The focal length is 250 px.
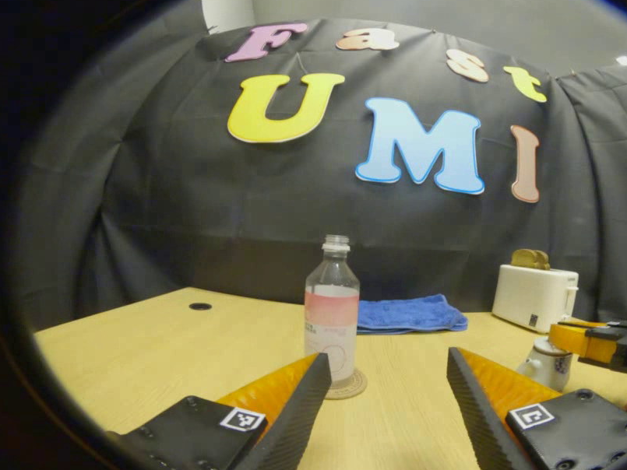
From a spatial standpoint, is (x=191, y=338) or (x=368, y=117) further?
(x=368, y=117)

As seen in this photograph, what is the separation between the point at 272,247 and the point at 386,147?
1.451 ft

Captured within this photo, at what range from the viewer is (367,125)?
0.656m

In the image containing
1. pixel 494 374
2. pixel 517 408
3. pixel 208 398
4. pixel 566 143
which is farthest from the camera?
pixel 566 143

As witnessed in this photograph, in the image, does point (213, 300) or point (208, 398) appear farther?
point (213, 300)

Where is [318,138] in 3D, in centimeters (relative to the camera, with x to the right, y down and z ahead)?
(-0.1, -31.4, 67.0)

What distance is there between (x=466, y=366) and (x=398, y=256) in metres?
0.556

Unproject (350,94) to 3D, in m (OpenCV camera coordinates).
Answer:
(0.081, -0.505, 0.669)

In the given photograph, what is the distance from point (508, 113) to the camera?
23.86 inches

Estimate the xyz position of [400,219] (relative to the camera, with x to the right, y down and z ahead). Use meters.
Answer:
(0.229, -0.050, 0.630)

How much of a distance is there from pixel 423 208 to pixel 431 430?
1.954 ft

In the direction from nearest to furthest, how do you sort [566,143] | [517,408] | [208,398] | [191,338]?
1. [517,408]
2. [208,398]
3. [191,338]
4. [566,143]

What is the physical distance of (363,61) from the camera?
0.677m

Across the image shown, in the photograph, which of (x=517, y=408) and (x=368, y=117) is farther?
(x=368, y=117)

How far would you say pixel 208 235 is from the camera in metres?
0.700

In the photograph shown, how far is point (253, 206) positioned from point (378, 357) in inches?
20.86

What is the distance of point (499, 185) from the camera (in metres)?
0.599

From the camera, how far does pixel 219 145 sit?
70.4 cm

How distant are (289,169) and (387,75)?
50.0cm

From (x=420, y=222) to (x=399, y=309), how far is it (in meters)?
0.269

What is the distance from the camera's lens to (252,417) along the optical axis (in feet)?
0.220

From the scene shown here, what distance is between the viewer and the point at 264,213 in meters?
0.678

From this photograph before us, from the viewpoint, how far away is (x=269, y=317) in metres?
0.553
